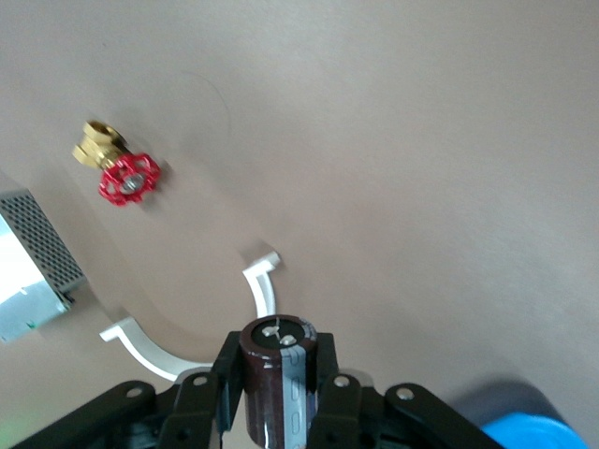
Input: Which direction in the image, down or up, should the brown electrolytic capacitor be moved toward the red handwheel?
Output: up
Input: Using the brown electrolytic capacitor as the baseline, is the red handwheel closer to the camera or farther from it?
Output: farther
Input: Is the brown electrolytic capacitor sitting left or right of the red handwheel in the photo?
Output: right
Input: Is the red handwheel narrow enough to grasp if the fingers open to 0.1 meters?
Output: yep
